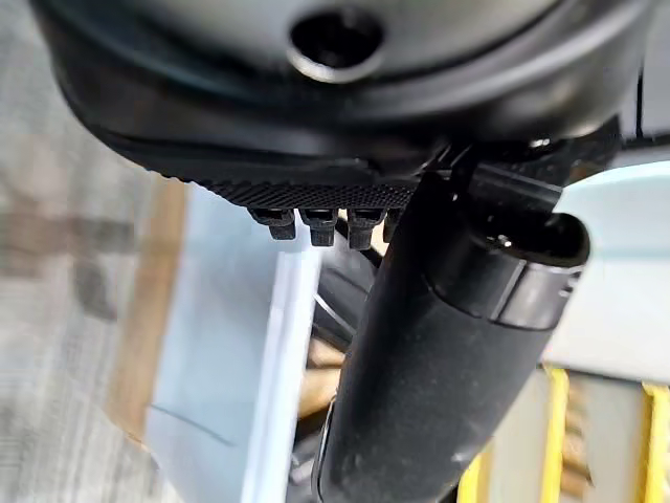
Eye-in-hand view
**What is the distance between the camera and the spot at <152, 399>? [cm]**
45.0

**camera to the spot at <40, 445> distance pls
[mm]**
500

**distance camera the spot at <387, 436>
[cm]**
7.9

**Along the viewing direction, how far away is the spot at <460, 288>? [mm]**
60

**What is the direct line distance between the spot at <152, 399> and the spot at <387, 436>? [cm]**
49.4

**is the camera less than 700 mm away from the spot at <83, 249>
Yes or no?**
yes

